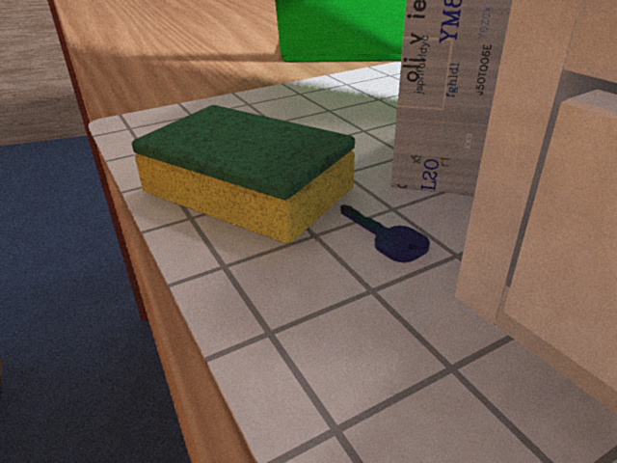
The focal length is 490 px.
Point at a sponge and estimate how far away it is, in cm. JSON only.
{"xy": [248, 169], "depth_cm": 19.5}
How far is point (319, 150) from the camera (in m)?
0.21
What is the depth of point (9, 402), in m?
1.15
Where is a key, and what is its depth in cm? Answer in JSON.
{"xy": [391, 237], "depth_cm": 19.6}
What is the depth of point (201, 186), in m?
0.21
